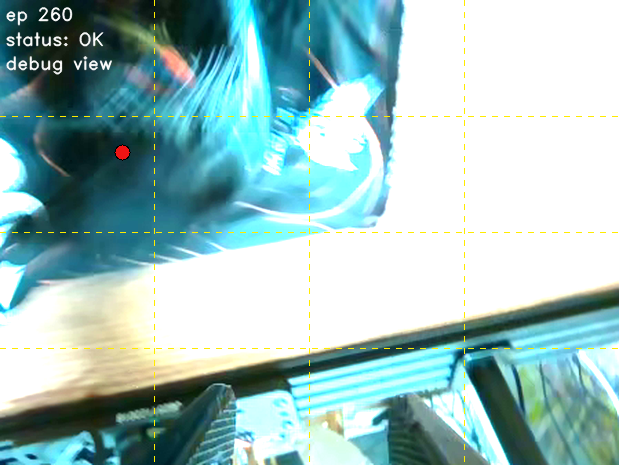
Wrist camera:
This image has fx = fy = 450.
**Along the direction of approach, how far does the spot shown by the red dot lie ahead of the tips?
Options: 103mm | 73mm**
103mm

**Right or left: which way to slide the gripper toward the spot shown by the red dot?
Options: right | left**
left

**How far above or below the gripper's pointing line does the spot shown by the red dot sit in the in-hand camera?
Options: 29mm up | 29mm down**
29mm up

